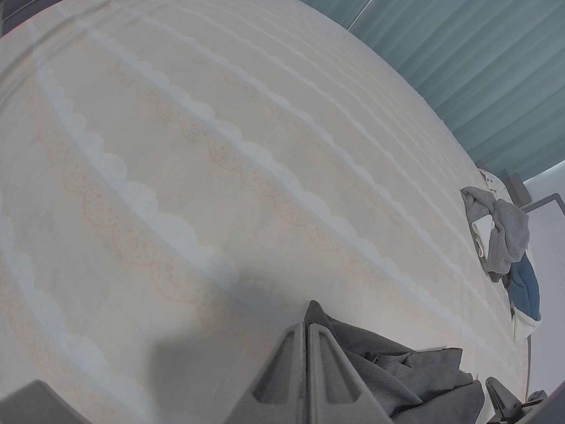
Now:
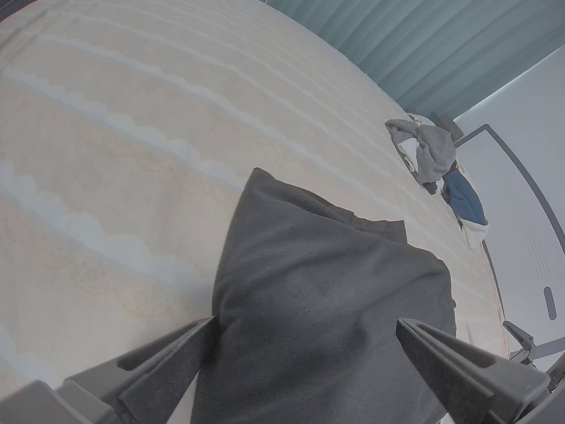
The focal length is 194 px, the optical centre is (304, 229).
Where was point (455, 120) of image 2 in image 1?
[525, 183]
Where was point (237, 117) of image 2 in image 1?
[301, 204]
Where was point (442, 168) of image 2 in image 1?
[514, 260]
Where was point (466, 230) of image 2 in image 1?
[517, 321]
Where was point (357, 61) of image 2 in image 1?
[433, 105]
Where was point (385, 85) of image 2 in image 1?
[459, 135]
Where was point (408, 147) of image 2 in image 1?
[482, 227]
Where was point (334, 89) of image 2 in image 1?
[415, 147]
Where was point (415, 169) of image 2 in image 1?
[484, 254]
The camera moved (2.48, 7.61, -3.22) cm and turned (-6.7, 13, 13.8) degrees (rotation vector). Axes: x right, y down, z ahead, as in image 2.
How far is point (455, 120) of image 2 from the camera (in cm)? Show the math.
Match in image 1: (525, 183)
Lens distortion: too large to triangulate
Depth by eye ≈ 128.8 cm
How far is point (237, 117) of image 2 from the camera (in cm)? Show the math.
Match in image 1: (301, 204)
Lens distortion: too large to triangulate
Depth by eye ≈ 16.2 cm
